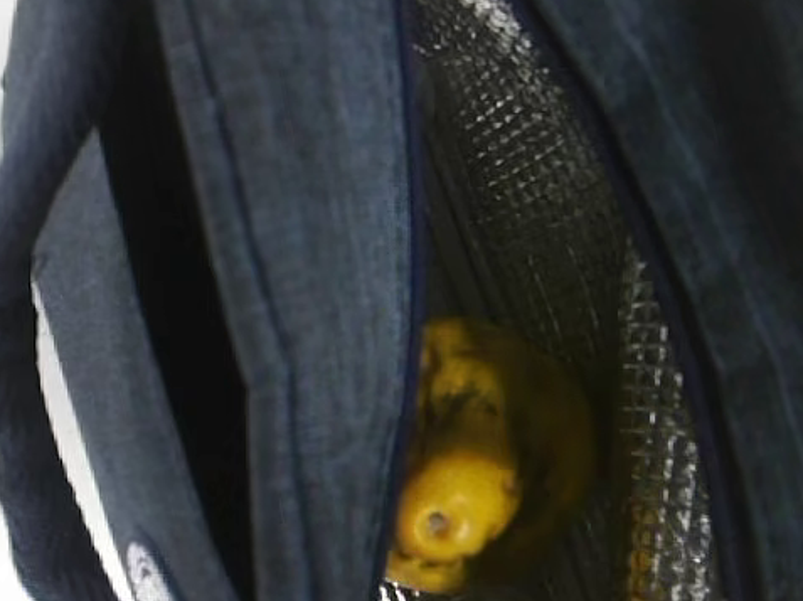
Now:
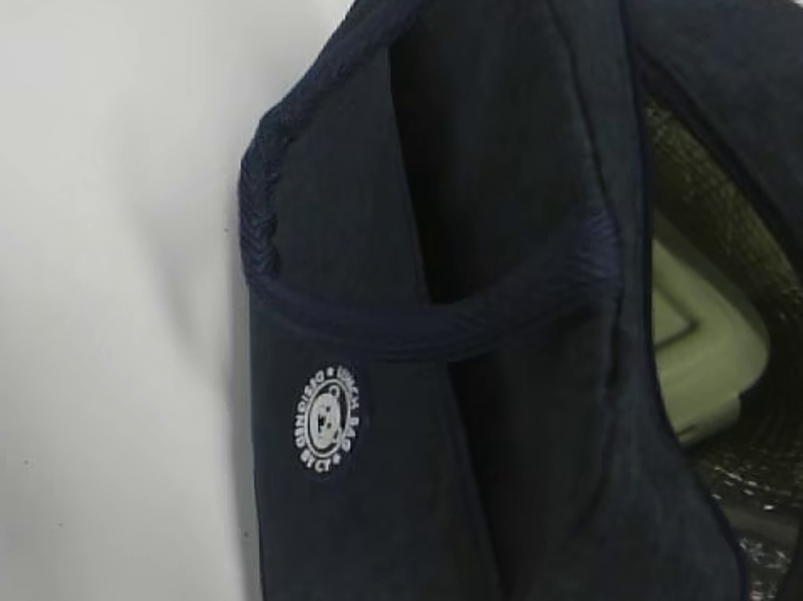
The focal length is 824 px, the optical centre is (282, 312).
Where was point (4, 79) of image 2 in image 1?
out of view
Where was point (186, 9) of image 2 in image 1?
out of view
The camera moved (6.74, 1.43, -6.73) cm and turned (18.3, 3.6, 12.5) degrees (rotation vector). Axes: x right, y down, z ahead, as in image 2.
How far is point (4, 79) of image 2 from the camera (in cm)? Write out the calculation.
In image 1: out of view, so can't triangulate
Estimated depth ≈ 24.7 cm
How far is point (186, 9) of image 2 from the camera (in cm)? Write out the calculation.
In image 1: out of view, so can't triangulate
Estimated depth ≈ 25.9 cm
